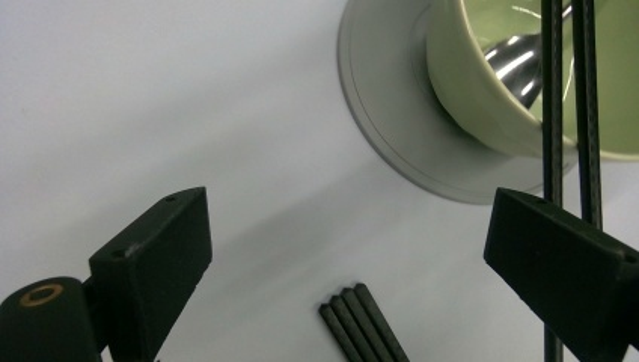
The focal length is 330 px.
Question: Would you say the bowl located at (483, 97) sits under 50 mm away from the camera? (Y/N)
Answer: N

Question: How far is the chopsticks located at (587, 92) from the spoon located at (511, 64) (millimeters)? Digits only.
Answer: 47

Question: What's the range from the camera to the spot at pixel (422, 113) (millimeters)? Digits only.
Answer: 174

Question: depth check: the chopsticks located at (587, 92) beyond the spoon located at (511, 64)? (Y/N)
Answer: N

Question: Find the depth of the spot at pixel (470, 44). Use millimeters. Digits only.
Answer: 111

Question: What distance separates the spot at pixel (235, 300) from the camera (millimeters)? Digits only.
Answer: 152

